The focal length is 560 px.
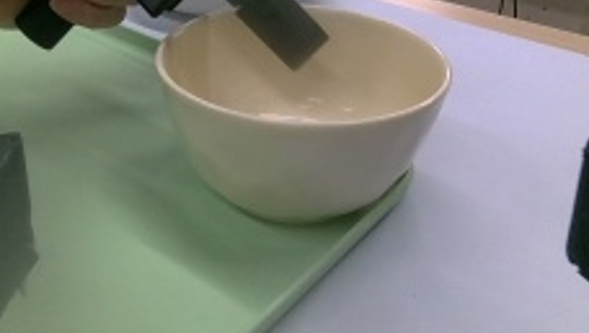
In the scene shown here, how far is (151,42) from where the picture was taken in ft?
1.207

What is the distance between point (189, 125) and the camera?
21.8 cm

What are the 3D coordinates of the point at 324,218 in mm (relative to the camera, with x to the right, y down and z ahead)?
(12, 21, 239)

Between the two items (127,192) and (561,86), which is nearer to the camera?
(127,192)

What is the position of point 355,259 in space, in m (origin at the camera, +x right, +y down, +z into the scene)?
(0.024, 0.037, 0.234)

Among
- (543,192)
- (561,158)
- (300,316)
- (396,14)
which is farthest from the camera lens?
(396,14)

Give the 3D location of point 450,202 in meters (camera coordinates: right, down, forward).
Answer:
(0.071, 0.016, 0.267)

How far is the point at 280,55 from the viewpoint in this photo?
0.847ft

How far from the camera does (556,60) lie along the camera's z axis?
1.315ft

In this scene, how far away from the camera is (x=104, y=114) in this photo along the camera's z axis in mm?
306

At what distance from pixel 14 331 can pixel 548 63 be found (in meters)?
0.364

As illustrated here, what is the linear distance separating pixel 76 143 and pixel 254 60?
102 millimetres

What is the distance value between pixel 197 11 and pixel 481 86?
21.2 cm

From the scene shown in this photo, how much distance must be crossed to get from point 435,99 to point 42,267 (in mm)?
164

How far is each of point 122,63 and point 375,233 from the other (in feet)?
0.680

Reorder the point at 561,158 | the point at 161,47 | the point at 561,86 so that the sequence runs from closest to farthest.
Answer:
the point at 161,47 → the point at 561,158 → the point at 561,86

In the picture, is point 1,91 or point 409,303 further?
point 1,91

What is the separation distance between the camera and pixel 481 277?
0.758ft

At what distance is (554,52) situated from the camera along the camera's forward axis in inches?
16.22

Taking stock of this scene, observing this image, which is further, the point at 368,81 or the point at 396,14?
the point at 396,14

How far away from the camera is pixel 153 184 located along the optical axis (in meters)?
0.259

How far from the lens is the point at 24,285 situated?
0.676 ft

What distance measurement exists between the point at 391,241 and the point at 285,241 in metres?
0.045
